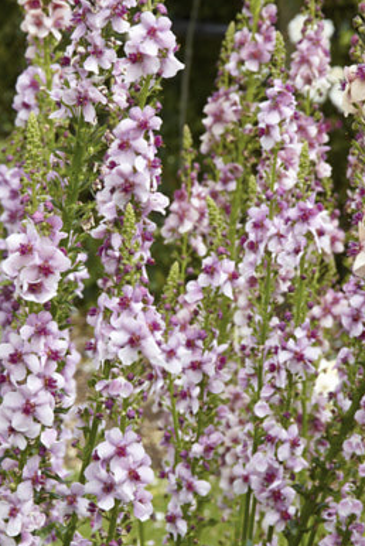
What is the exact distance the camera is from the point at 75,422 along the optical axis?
286cm

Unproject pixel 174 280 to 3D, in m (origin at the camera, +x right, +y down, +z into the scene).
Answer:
(-0.01, 0.02, 2.25)

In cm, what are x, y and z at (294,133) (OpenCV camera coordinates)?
(23, -29, 249)

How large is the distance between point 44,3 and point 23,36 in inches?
241

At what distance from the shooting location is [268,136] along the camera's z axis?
8.01ft

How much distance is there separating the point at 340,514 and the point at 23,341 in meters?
0.84

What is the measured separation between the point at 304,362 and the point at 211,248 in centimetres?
32

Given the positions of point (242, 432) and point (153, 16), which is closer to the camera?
point (153, 16)

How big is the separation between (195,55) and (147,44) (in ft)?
20.0

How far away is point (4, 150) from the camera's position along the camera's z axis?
276 centimetres

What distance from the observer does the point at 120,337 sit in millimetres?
1850

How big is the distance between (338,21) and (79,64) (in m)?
5.60

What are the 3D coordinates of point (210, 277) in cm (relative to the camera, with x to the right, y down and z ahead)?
(5, 1, 231)

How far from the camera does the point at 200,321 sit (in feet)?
7.64

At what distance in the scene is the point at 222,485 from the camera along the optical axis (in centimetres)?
277

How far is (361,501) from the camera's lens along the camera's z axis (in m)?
2.44

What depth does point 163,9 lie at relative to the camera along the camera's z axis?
2.00m

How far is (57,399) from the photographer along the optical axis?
1.89 m

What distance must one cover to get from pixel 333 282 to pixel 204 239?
44 centimetres

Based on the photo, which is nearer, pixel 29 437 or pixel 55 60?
pixel 29 437
